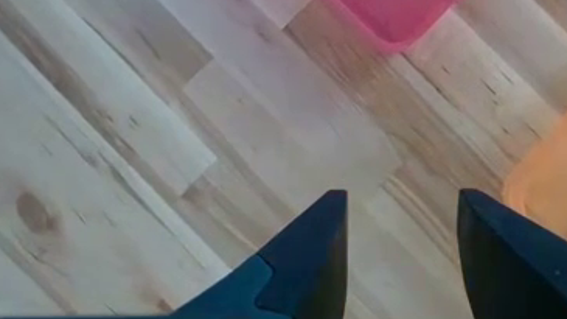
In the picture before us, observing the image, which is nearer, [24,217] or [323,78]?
[323,78]

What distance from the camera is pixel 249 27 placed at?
1.100 ft

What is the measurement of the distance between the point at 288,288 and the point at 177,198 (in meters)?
0.283

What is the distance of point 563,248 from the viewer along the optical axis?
7.2 centimetres

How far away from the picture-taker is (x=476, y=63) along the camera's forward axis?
316 mm

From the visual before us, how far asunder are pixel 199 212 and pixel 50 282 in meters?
0.104

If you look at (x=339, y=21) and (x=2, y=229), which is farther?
(x=2, y=229)

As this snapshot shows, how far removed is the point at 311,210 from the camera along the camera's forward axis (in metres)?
0.094

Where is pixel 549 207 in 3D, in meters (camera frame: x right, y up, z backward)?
(0.173, -0.032, -0.310)

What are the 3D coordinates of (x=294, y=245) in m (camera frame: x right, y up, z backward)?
(0.002, -0.013, -0.079)

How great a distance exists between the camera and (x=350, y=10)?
1.071 ft

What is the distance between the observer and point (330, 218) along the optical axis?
9.0cm

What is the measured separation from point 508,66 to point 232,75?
0.601ft

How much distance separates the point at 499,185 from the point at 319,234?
26.8 cm

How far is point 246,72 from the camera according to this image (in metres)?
0.335

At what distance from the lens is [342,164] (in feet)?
1.074

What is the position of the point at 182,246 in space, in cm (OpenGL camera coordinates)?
(-6.3, -5.5, -34.0)

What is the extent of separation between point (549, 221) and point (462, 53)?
0.124 m

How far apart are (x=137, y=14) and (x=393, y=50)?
171 millimetres

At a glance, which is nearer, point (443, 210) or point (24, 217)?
point (443, 210)

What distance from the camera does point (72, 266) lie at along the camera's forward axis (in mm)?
349
